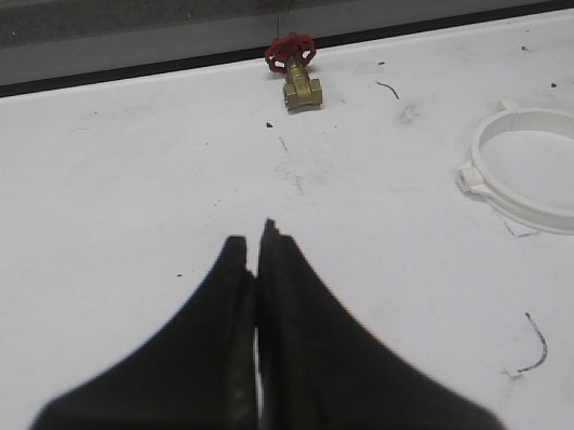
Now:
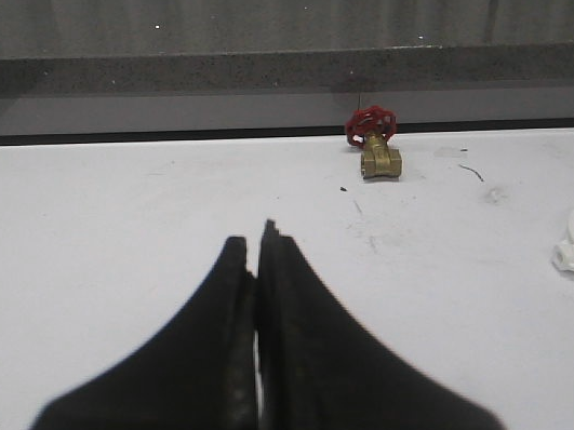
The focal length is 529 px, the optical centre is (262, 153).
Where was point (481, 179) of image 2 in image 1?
[397, 97]
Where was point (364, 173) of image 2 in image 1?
[288, 105]
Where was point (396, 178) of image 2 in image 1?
[318, 106]
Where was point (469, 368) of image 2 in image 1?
[384, 302]
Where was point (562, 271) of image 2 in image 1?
[465, 192]
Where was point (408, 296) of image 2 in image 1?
[331, 237]
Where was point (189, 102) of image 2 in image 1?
[101, 43]
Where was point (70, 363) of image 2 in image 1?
[31, 353]
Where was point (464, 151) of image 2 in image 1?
[381, 65]
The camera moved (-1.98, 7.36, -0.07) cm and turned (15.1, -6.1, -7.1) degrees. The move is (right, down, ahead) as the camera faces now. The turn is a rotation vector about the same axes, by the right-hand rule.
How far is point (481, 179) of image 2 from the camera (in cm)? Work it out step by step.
Same point in image 1: (397, 97)
Lens distortion: small
Corrected for the turn = (397, 97) rotated by (-15.1, 6.1, 7.1) degrees = (458, 259)
Shift in y = 259 - 179 = 80 px
Pixels from centre = 259 - 153 = 106 px
Depth = (focal length * move down - pixels from centre * move ahead) / shift = (529 * 7.36 - 106 * (-0.07)) / 80 = (3893.44 - (-7.42)) / 80 = 3900.86 / 80 = 48.8 cm
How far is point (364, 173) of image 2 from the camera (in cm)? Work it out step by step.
Same point in image 1: (288, 105)
Lens distortion: small
Corrected for the turn = (288, 105) rotated by (-15.1, 6.1, 7.1) degrees = (343, 253)
Shift in y = 253 - 173 = 80 px
Pixels from centre = 253 - 153 = 100 px
Depth = (focal length * move down - pixels from centre * move ahead) / shift = (529 * 7.36 - 100 * (-0.07)) / 80 = (3893.44 - (-7)) / 80 = 3900.44 / 80 = 48.8 cm
